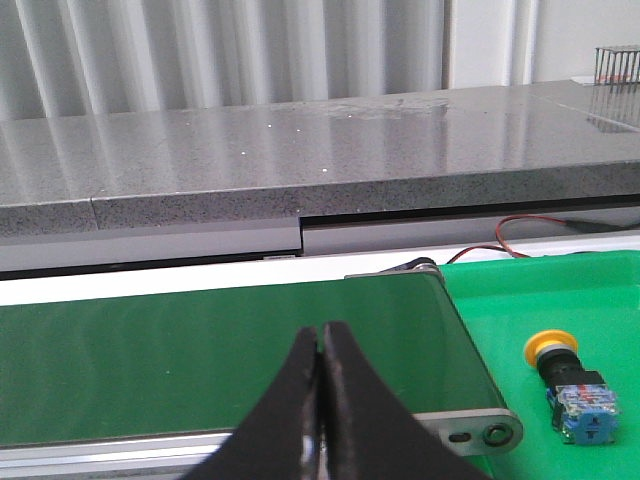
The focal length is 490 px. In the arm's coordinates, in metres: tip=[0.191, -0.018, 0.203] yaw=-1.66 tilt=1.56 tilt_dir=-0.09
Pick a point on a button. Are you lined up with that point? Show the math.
Button: at (565, 385)
Going straight down, the gripper lands: below the picture
Gap right in the picture ≈ 0.146 m
Gap up in the picture ≈ 0.170 m
Picture right, in the arm's axes = (cos(yaw), sin(yaw)) = (cos(-1.66), sin(-1.66)) = (-0.089, -0.996)
Picture up, in the arm's axes = (-sin(yaw), cos(yaw)) = (0.996, -0.089)
Move = gap right · picture right + gap up · picture up = 0.146 · (-0.089, -0.996) + 0.170 · (0.996, -0.089) = (0.156, -0.161) m
Target = tip + move = (0.191, -0.018) + (0.156, -0.161) = (0.347, -0.179) m
Length of the move = √(0.156² + (-0.161)²) = 0.224 m
Lined up (within 0.02 m)? 0.224 ≥ 0.02, so no
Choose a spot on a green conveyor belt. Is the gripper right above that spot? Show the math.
Green conveyor belt: at (200, 350)
Going straight down, the gripper lands: below the picture
Gap right in the picture ≈ -0.090 m
Gap up in the picture ≈ 0.179 m
Picture right, in the arm's axes = (cos(yaw), sin(yaw)) = (cos(-1.66), sin(-1.66)) = (-0.089, -0.996)
Picture up, in the arm's axes = (-sin(yaw), cos(yaw)) = (0.996, -0.089)
Move = gap right · picture right + gap up · picture up = -0.090 · (-0.089, -0.996) + 0.179 · (0.996, -0.089) = (0.186, 0.074) m
Target = tip + move = (0.191, -0.018) + (0.186, 0.074) = (0.377, 0.056) m
Length of the move = √(0.186² + 0.074²) = 0.200 m
Lined up (within 0.02 m)? 0.200 ≥ 0.02, so no
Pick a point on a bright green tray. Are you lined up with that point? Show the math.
Bright green tray: at (559, 289)
Going straight down, the gripper lands: below the picture
Gap right in the picture ≈ 0.216 m
Gap up in the picture ≈ 0.332 m
Picture right, in the arm's axes = (cos(yaw), sin(yaw)) = (cos(-1.66), sin(-1.66)) = (-0.089, -0.996)
Picture up, in the arm's axes = (-sin(yaw), cos(yaw)) = (0.996, -0.089)
Move = gap right · picture right + gap up · picture up = 0.216 · (-0.089, -0.996) + 0.332 · (0.996, -0.089) = (0.311, -0.245) m
Target = tip + move = (0.191, -0.018) + (0.311, -0.245) = (0.502, -0.263) m
Length of the move = √(0.311² + (-0.245)²) = 0.396 m
Lined up (within 0.02 m)? 0.396 ≥ 0.02, so no
